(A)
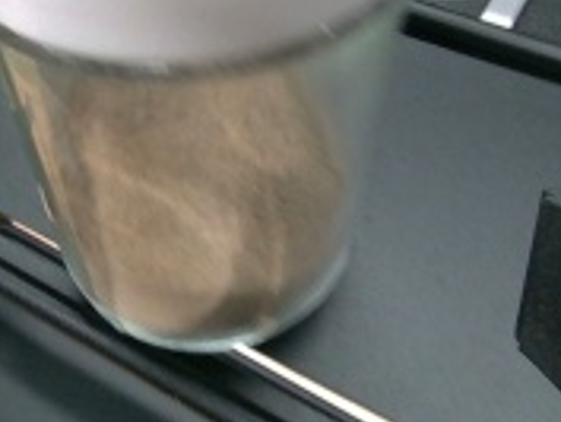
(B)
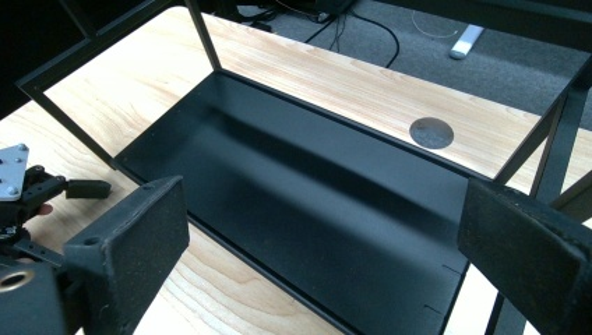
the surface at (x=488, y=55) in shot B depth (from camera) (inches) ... 50.7
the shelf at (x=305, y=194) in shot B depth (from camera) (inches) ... 11.2
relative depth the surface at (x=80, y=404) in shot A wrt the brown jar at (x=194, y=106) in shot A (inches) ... 12.0
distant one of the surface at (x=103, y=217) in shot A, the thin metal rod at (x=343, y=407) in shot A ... thin metal rod at (x=343, y=407) in shot A
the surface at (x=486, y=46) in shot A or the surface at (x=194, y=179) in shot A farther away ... surface at (x=486, y=46) in shot A
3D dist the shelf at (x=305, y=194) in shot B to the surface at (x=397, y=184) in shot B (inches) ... 3.4
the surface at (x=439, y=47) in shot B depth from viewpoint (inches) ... 53.3
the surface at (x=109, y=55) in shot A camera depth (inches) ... 3.5
